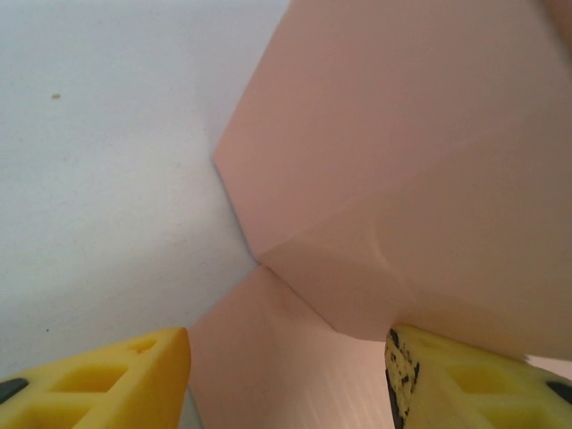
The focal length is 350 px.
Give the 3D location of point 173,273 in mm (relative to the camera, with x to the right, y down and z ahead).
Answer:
(-34, 19, 111)

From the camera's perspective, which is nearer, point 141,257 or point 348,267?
point 348,267

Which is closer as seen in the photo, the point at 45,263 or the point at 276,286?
the point at 45,263

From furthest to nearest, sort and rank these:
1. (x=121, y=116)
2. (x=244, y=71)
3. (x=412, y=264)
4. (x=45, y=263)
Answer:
(x=244, y=71), (x=121, y=116), (x=45, y=263), (x=412, y=264)

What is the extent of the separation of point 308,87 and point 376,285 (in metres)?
0.048

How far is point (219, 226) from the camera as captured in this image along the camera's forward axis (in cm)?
12.1

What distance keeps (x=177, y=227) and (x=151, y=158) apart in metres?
0.025

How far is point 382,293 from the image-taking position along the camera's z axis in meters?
0.085

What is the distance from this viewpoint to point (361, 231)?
7.4 centimetres

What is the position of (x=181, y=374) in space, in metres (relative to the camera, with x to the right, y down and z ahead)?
(-0.026, 0.041, 0.088)

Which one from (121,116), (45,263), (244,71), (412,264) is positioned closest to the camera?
(412,264)

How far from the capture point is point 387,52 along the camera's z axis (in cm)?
5.5

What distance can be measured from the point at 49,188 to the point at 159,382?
0.068 metres

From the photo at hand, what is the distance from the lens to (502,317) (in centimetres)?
6.5

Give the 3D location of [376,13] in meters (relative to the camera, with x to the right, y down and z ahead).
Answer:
(0.015, -0.031, 0.054)

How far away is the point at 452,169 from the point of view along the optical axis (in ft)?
0.175

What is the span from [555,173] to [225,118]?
111mm

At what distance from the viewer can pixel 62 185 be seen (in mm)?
105

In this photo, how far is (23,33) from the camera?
114mm

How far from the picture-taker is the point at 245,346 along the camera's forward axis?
0.370ft

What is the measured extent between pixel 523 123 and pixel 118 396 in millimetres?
75

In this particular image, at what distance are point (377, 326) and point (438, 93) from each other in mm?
71
